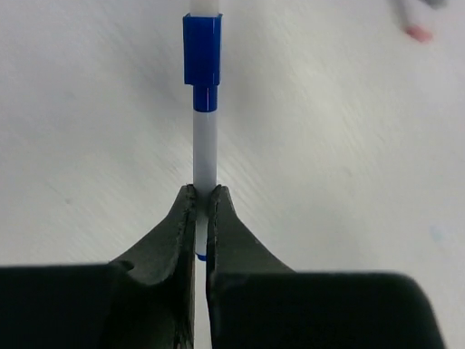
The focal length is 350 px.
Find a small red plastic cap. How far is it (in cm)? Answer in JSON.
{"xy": [421, 35], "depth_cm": 18.3}
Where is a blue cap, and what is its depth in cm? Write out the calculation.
Pixel: (202, 31)
Opposite edges: (199, 110), (202, 17)
Apparent size = sqrt((202 - 199)^2 + (110 - 17)^2) = 93 px
True size: about 3.1 cm
Distance = focal length * true size / apparent size = 350 * 3.1 / 93 = 11.7 cm
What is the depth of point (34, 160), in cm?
19.3
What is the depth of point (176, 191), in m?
0.21
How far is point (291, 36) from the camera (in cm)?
17.9
